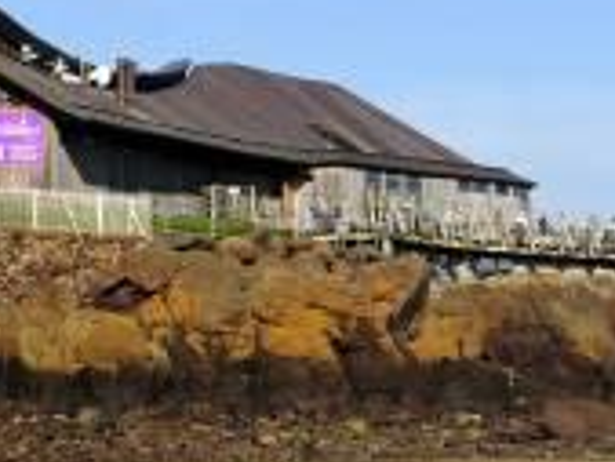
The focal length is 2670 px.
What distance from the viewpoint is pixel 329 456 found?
45.6 metres

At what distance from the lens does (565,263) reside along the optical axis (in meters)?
68.3

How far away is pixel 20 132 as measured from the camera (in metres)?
58.2

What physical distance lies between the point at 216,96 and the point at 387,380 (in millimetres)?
19316

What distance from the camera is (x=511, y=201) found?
7246cm

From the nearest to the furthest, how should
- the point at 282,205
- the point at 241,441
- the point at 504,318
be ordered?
the point at 241,441
the point at 504,318
the point at 282,205

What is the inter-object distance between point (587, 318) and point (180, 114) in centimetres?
1321

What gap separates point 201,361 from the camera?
48.1 m

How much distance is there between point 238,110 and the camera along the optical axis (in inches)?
2668

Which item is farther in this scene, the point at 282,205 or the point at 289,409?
the point at 282,205

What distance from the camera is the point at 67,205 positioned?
54.1m

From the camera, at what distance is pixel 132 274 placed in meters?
51.5

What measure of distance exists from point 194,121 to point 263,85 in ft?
26.5

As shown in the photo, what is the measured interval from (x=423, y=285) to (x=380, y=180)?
14.4 meters

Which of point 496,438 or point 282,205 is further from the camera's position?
point 282,205

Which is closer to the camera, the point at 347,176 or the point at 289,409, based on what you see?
the point at 289,409

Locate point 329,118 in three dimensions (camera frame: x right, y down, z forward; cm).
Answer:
(59, -301, 7129)

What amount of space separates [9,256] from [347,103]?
23460 mm

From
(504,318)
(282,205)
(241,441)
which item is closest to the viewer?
(241,441)

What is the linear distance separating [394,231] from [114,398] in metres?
17.2

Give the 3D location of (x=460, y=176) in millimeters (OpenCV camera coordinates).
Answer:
(4041, -1445, 70538)

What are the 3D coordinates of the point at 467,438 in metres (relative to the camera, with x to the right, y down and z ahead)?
(2.96, 3.84, 49.27)

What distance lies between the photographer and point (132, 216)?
181ft
